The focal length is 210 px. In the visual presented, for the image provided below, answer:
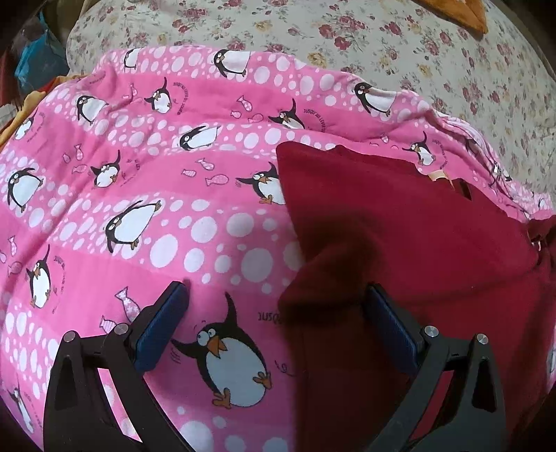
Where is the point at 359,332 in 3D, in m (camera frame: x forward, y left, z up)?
(0.098, -0.045, -0.056)

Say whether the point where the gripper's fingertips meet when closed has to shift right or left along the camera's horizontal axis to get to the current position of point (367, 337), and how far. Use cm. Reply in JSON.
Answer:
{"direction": "right", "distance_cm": 5.0}

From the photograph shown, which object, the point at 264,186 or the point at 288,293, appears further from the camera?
the point at 264,186

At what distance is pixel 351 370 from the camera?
85 mm

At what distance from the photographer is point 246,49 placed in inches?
8.78

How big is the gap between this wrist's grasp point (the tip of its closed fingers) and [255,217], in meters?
0.049

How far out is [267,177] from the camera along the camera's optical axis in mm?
186

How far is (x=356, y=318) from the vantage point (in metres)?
0.102

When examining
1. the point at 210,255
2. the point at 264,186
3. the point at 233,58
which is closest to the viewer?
the point at 210,255

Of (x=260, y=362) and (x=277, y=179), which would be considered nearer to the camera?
(x=260, y=362)

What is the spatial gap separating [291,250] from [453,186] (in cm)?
25.0

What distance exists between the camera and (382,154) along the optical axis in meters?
0.238

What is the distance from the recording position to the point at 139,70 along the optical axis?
0.208 meters

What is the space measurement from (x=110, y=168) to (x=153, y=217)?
0.122 metres

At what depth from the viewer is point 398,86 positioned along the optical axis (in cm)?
21.6

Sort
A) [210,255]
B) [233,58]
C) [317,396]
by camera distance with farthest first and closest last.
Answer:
[233,58]
[210,255]
[317,396]

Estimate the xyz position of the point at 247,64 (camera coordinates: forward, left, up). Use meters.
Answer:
(0.206, 0.033, 0.200)

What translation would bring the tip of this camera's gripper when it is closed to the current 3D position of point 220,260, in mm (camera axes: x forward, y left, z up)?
(-6, 32, 16)

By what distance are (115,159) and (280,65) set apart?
0.748 feet

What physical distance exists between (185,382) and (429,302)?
146 millimetres

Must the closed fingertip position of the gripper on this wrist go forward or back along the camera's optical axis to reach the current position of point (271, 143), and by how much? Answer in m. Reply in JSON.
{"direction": "forward", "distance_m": 0.094}

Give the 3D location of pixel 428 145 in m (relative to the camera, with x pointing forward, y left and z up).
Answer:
(0.229, -0.218, 0.117)

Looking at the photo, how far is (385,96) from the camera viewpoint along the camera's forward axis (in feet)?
0.636

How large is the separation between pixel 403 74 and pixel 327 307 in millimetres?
324

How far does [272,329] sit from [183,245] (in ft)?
0.246

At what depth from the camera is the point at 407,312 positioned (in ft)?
0.252

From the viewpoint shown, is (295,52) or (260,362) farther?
(295,52)
